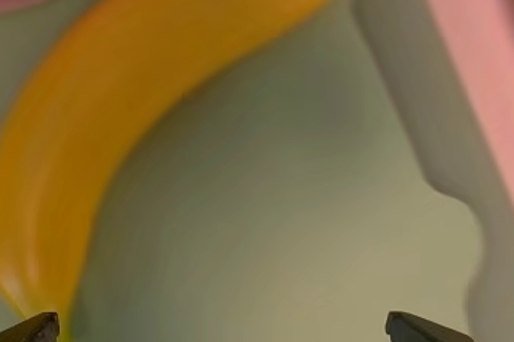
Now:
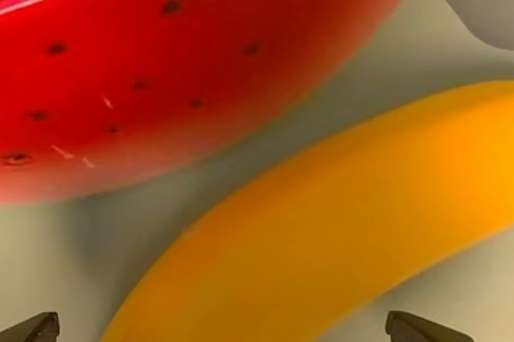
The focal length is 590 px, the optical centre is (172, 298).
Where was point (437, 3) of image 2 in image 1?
out of view
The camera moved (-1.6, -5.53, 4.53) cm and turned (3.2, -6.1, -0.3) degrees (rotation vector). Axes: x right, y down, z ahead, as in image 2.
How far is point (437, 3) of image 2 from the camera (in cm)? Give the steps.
In image 1: out of view, so can't triangulate
Depth by eye ≈ 13.4 cm
